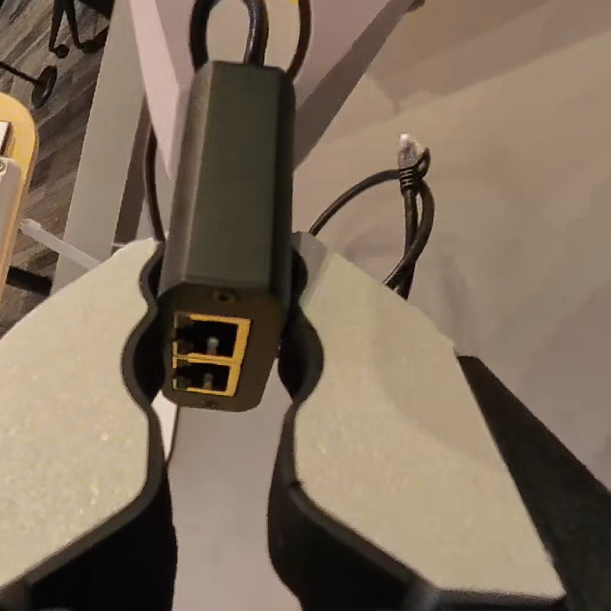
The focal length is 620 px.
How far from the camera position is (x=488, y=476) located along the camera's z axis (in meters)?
0.08

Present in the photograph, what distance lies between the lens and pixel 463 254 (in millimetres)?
362

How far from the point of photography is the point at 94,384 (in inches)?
3.34

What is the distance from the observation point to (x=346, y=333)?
99 mm

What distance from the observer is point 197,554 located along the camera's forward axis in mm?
436

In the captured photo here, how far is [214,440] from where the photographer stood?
1.497ft

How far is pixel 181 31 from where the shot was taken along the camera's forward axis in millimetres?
128

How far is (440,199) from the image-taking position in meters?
0.38

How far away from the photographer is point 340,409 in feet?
0.28
